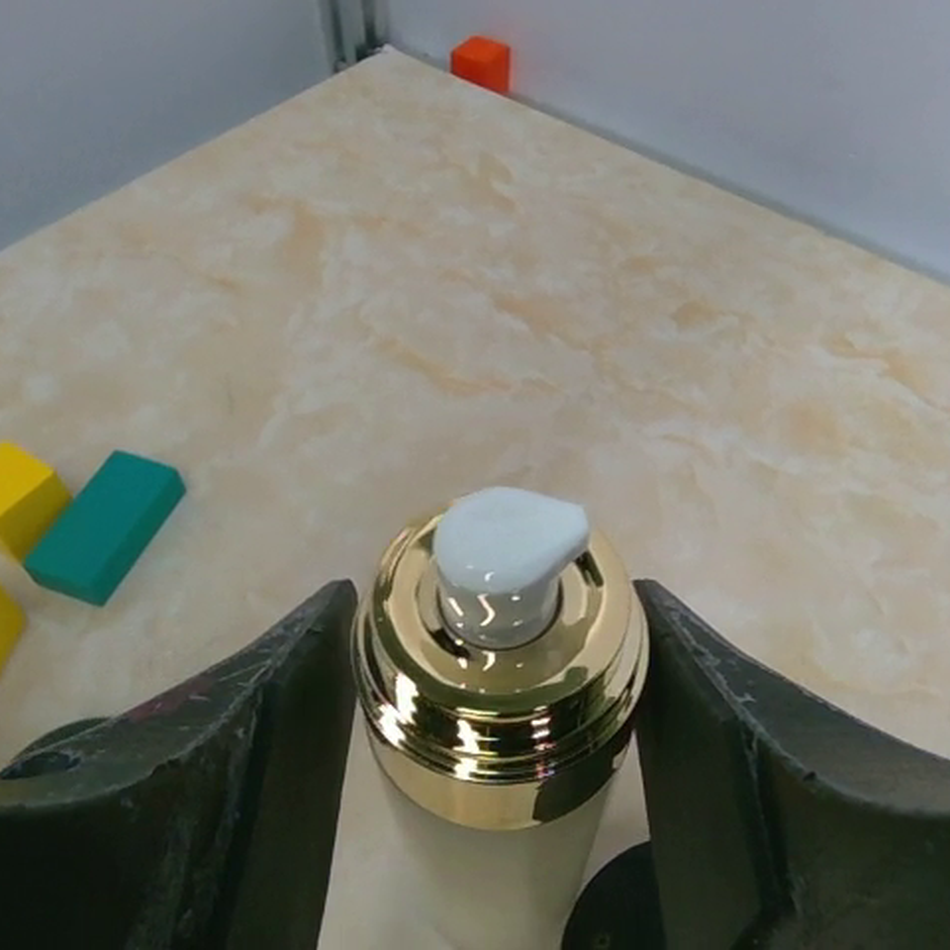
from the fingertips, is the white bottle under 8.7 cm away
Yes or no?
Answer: yes
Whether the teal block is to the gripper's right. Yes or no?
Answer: no
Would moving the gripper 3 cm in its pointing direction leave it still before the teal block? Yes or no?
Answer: yes
